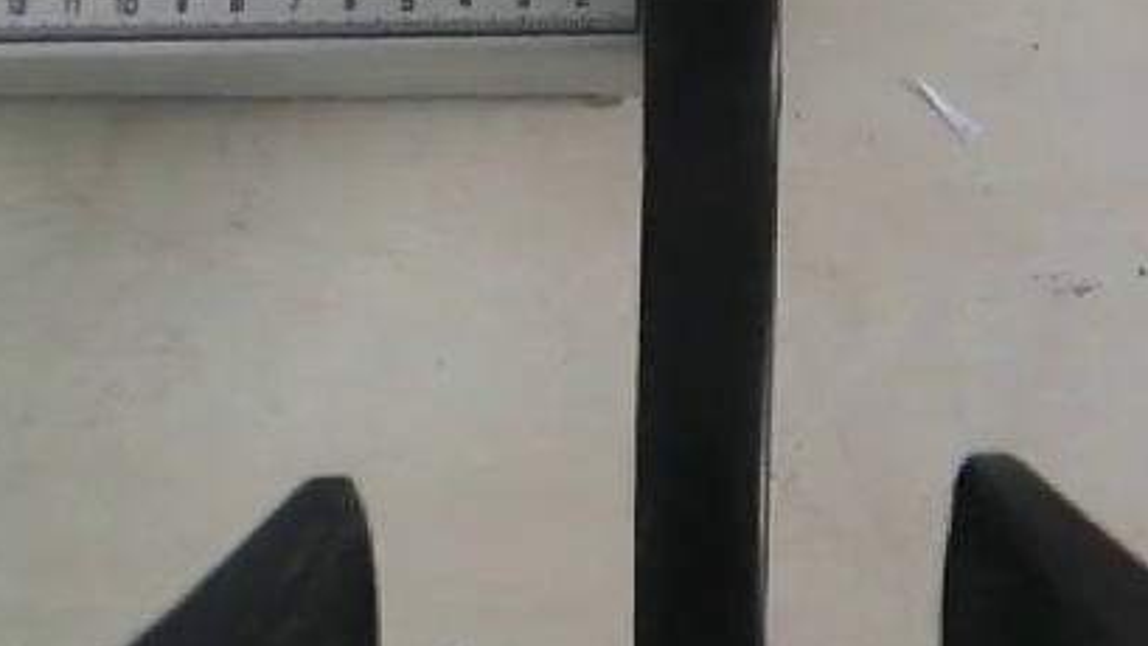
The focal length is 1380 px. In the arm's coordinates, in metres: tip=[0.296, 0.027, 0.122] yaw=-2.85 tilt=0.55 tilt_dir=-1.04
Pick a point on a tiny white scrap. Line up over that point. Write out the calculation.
Tiny white scrap: at (947, 110)
Where the gripper would land: (724, 532)
Gap right in the picture ~ 0.037 m
Gap up in the picture ~ 0.075 m
Picture right, in the arm's axes = (cos(yaw), sin(yaw)) = (cos(-2.85), sin(-2.85)) = (-0.958, -0.287)
Picture up, in the arm's axes = (-sin(yaw), cos(yaw)) = (0.287, -0.958)
Move = gap right * picture right + gap up * picture up = 0.037 * (-0.958, -0.287) + 0.075 * (0.287, -0.958) = (-0.014, -0.082) m
Goal = tip + move = (0.296, 0.027) + (-0.014, -0.082) = (0.282, -0.055) m
Length of the move = sqrt((-0.014)**2 + (-0.082)**2) = 0.083 m
Already lined up (within 0.02 m)? 0.083 >= 0.02, so no
